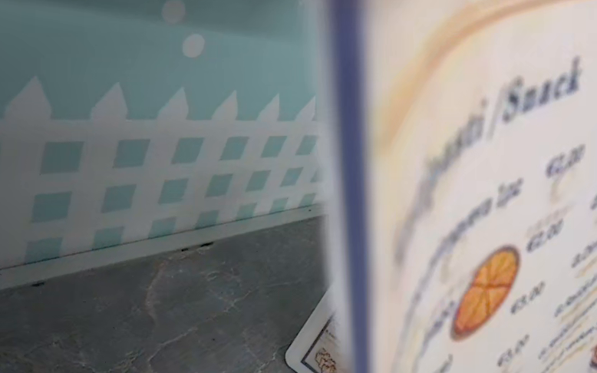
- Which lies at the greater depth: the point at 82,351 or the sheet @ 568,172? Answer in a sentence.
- The point at 82,351 is further.
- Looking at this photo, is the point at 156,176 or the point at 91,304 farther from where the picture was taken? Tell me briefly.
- The point at 156,176.
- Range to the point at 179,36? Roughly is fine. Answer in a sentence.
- The depth is 48 cm.
